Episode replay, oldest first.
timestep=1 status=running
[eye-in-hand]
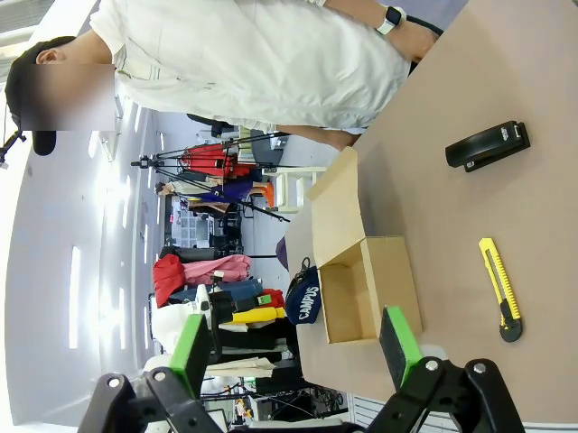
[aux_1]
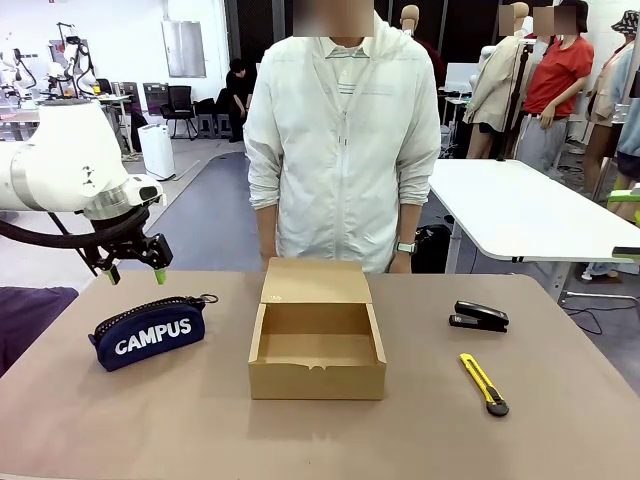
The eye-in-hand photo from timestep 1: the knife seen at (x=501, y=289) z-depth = 0.36 meters.
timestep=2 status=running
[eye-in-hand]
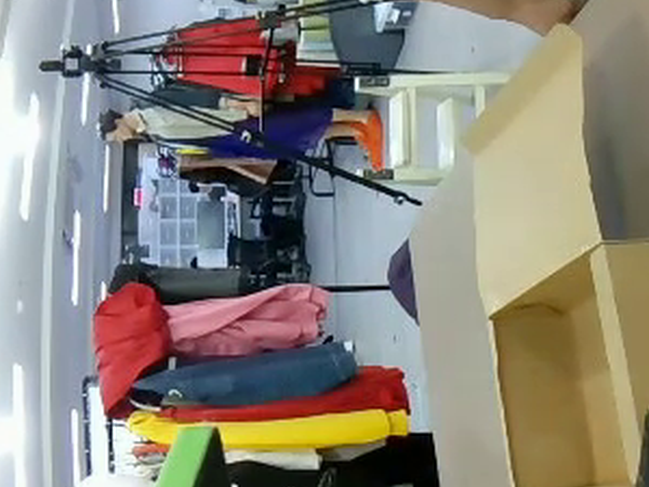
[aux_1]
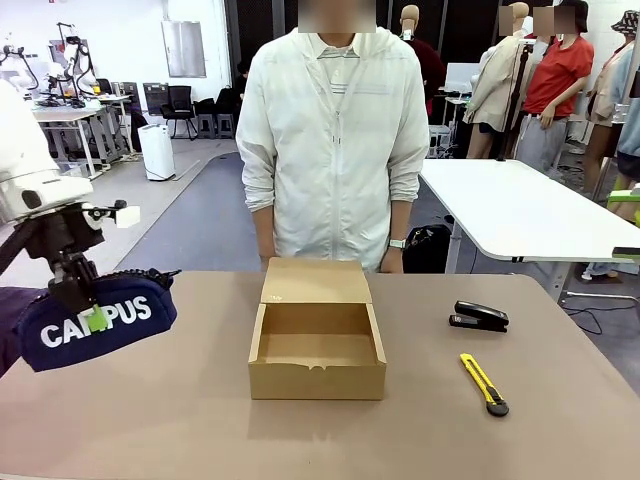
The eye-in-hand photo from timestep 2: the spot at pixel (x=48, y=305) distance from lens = 6.05 meters.
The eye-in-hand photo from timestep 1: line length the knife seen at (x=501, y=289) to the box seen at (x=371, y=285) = 0.22 meters.
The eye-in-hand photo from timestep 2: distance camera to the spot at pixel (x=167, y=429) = 2.08 meters.
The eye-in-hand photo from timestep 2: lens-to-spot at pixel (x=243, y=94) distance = 4.00 meters.
